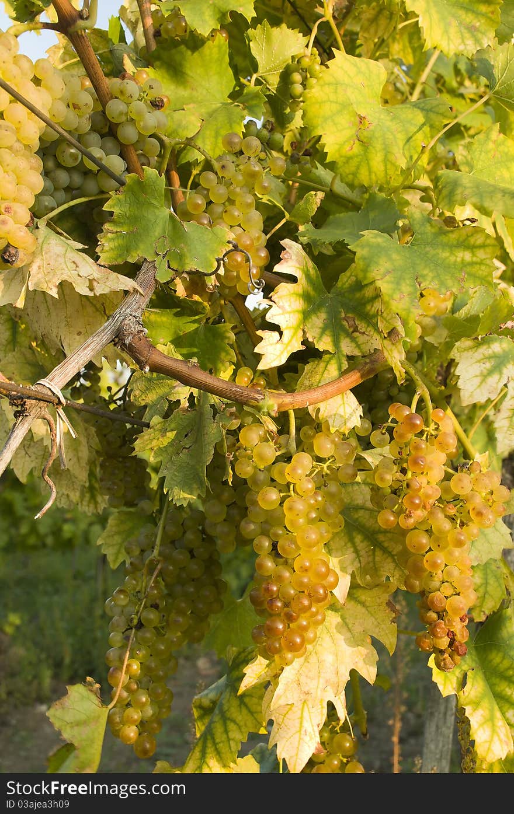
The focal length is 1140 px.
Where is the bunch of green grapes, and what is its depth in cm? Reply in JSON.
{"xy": [159, 621], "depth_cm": 87.9}
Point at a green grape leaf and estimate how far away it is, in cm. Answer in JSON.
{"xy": [327, 672], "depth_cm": 79.1}
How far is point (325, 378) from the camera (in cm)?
78.2
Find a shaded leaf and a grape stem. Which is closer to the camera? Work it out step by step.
Shaded leaf: at (365, 540), depth: about 80.5 cm
Grape stem: at (358, 703), depth: about 94.1 cm
Depths: 80.5 < 94.1
Closer to the camera: shaded leaf
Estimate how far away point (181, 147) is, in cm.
82.7
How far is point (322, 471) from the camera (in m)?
0.781
